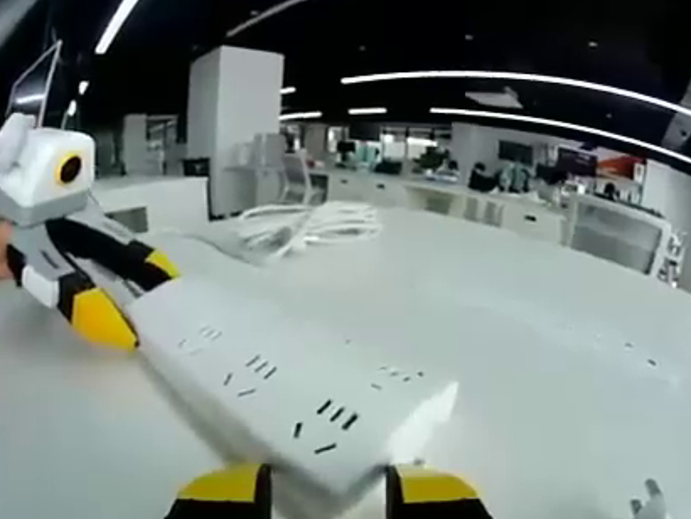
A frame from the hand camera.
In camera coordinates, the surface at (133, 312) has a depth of 21.7 cm.
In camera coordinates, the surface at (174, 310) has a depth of 21.6 cm.
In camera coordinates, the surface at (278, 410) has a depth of 13.6 cm.
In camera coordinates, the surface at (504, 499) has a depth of 11.5 cm.
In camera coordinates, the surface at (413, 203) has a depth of 262.5 cm.
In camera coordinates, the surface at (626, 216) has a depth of 103.2 cm.
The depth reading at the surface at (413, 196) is 261.0 cm.
